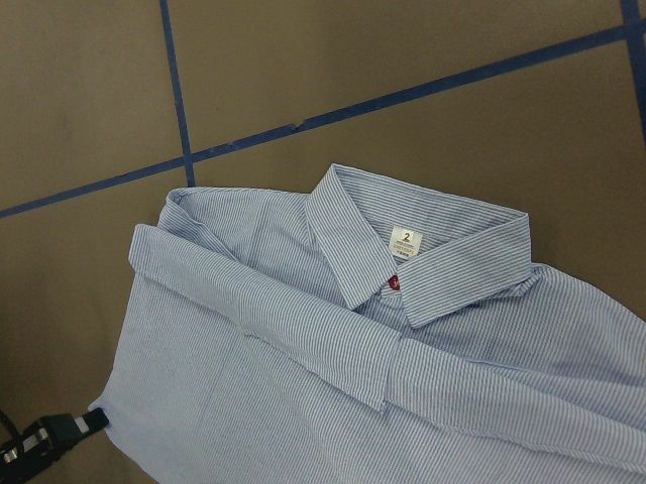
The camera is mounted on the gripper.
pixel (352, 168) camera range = 15.8 inches
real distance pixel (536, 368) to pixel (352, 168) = 8.4 inches
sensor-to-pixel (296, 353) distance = 16.3 inches
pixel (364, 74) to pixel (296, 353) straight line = 9.8 inches
